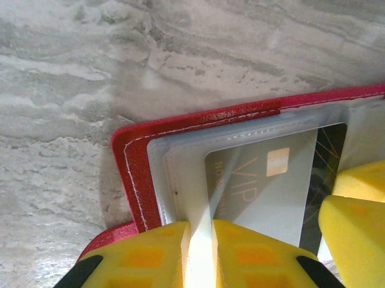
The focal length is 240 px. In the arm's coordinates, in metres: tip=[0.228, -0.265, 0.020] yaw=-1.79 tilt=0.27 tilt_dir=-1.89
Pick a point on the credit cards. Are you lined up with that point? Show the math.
Credit cards: at (264, 186)
Where the gripper would land: (198, 232)
Error right in the image ≈ 0.026 m
Error up in the image ≈ 0.018 m
Image right, in the arm's axes = (cos(yaw), sin(yaw)) = (cos(-1.79), sin(-1.79)) = (-0.217, -0.976)
Image up, in the arm's axes = (-sin(yaw), cos(yaw)) = (0.976, -0.217)
Move = error right × image right + error up × image up = 0.026 × (-0.217, -0.976) + 0.018 × (0.976, -0.217) = (0.012, -0.029) m
New position = tip + move = (0.228, -0.265) + (0.012, -0.029) = (0.240, -0.294) m
Length of the move = √(0.012² + (-0.029)²) = 0.031 m
Lined up (within 0.02 m)? 0.031 ≥ 0.02, so no
